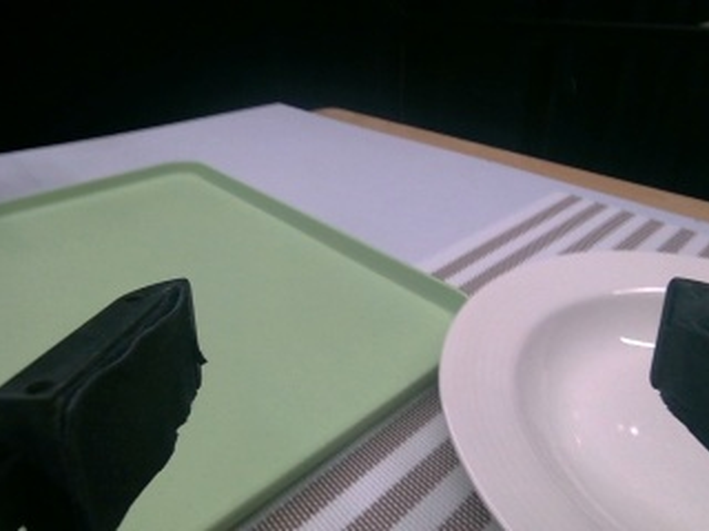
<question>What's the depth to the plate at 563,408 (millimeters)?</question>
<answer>~199mm</answer>
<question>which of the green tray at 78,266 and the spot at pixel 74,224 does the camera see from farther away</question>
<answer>the spot at pixel 74,224</answer>
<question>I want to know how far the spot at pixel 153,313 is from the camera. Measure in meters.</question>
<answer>~0.078m</answer>
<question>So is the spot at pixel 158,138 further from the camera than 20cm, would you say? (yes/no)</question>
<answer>yes</answer>
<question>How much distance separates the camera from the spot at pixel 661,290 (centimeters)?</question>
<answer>~23.1cm</answer>
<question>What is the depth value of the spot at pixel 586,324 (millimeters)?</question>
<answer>~228mm</answer>
